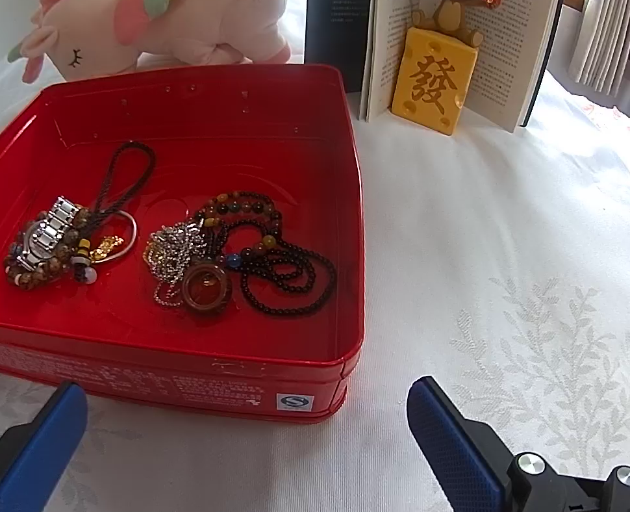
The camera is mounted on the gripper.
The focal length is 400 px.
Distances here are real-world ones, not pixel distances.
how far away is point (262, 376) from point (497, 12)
358 millimeters
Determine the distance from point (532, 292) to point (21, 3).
1747 millimeters
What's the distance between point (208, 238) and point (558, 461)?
244 millimeters
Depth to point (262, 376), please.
135 millimeters
